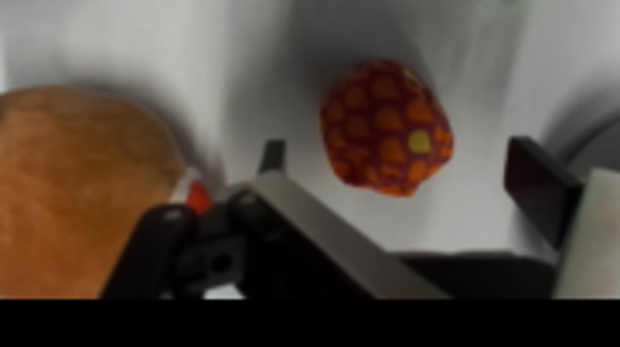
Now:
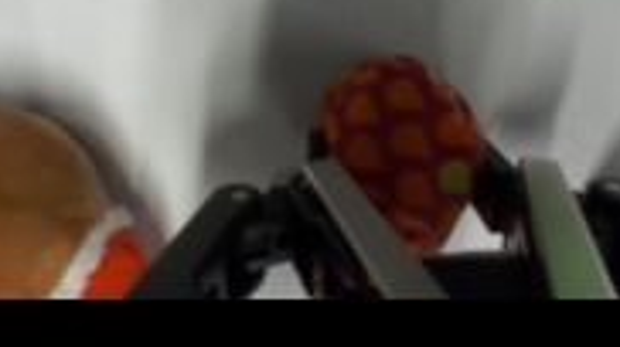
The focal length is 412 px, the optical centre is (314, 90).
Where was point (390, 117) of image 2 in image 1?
[375, 102]
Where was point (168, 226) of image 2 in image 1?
[224, 179]
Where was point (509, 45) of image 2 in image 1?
[469, 48]
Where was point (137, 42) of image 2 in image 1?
[201, 50]
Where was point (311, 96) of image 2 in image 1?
[324, 87]
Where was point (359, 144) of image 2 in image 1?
[355, 120]
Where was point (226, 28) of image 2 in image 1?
[263, 39]
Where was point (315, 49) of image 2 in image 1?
[326, 53]
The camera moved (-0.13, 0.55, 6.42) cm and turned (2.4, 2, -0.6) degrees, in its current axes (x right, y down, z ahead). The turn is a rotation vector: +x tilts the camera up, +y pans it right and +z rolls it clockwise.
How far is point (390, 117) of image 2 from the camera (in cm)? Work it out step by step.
In image 1: (375, 102)
Lens distortion: small
With the camera's turn undone = (375, 102) rotated by (-2.4, -2, 0.6) degrees = (360, 120)
Shift in x = 360 − 390 = -30 px
Pixels from centre = 360 − 314 = 46 px
Depth = (focal length × move right − pixels from centre × move ahead) ÷ shift = (412 × (-0.13) − 46 × 6.42) ÷ (-30) = (-53.56 − 295.32) ÷ (-30) = -348.88 ÷ (-30) = 11.6 cm
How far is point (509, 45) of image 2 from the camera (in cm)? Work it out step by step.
In image 1: (469, 48)
Lens distortion: small
With the camera's turn undone = (469, 48) rotated by (-2.4, -2, 0.6) degrees = (453, 67)
Shift in x = 453 − 509 = -56 px
Pixels from centre = 453 − 314 = 139 px
Depth = (focal length × move right − pixels from centre × move ahead) ÷ shift = (412 × (-0.13) − 139 × 6.42) ÷ (-56) = (-53.56 − 892.38) ÷ (-56) = -945.94 ÷ (-56) = 16.9 cm
